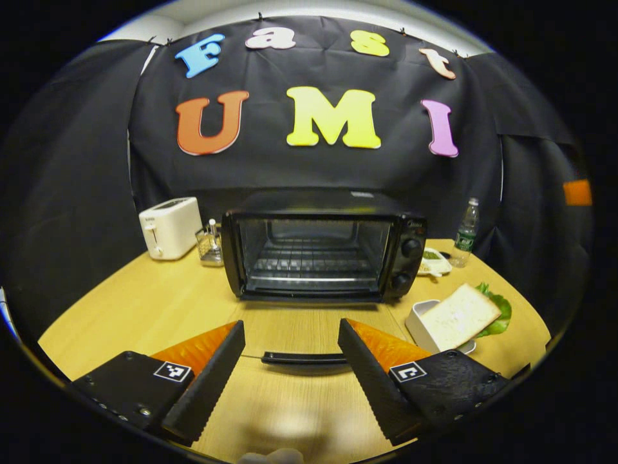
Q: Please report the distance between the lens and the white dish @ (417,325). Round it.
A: 24 cm
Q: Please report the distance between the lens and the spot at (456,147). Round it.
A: 59 cm
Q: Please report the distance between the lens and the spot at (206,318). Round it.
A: 29 cm
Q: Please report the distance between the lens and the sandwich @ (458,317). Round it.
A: 22 cm
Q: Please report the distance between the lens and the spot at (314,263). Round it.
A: 40 cm
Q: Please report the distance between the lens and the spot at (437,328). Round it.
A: 22 cm
